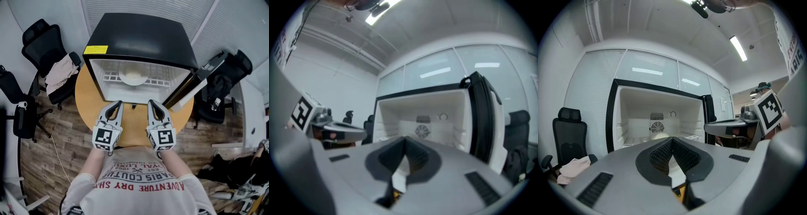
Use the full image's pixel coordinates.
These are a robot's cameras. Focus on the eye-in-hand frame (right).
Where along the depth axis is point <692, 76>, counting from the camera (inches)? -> Roughly 53.8 inches.
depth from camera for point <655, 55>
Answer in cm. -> I'd say 107.2 centimeters.
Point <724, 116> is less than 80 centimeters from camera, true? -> no
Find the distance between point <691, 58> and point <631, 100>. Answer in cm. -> Looks like 204.8 centimeters.
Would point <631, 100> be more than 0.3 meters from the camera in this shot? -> no
